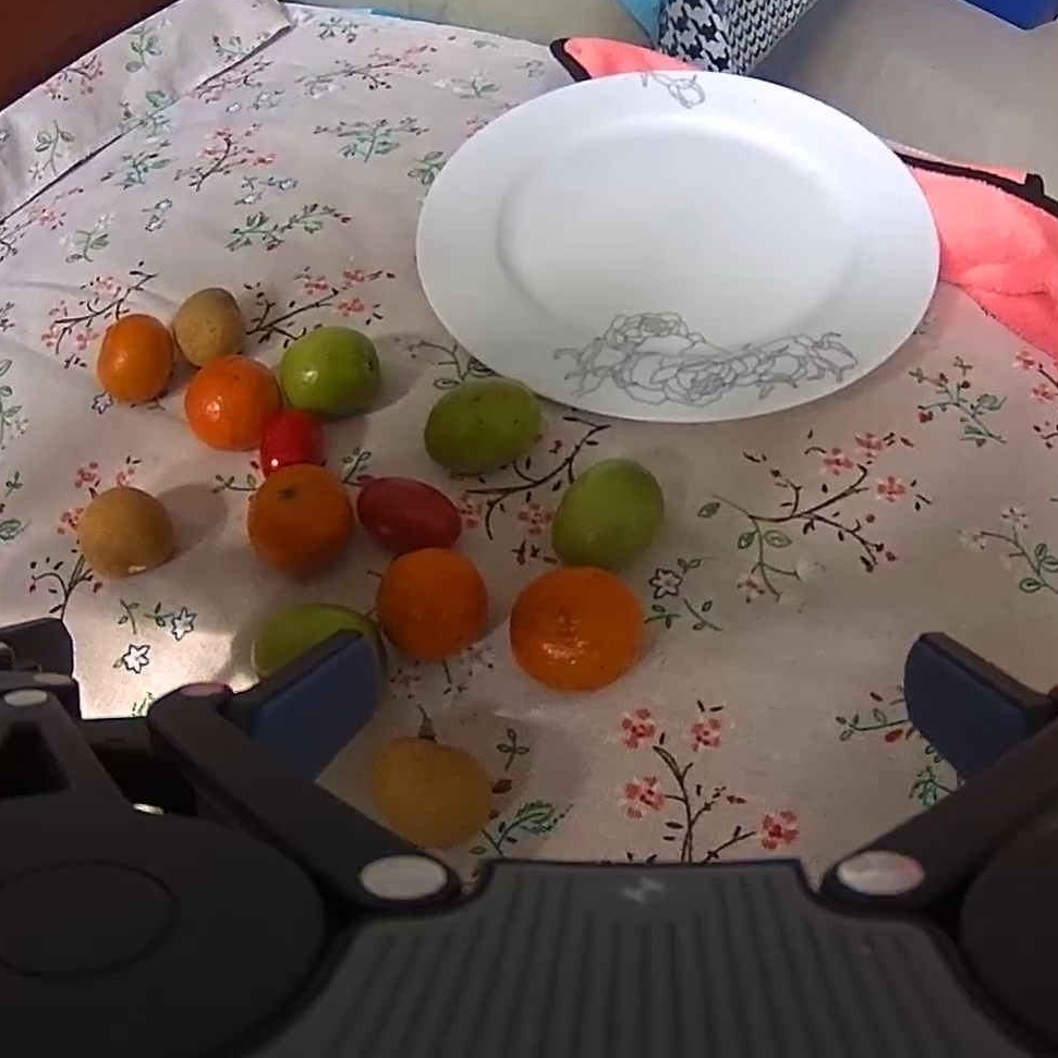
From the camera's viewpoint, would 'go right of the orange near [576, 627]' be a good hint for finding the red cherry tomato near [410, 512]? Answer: no
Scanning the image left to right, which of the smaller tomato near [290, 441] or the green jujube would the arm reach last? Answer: the green jujube
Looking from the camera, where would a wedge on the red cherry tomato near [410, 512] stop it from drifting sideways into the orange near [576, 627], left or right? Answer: right
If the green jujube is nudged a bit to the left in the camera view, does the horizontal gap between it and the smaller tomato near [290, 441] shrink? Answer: yes
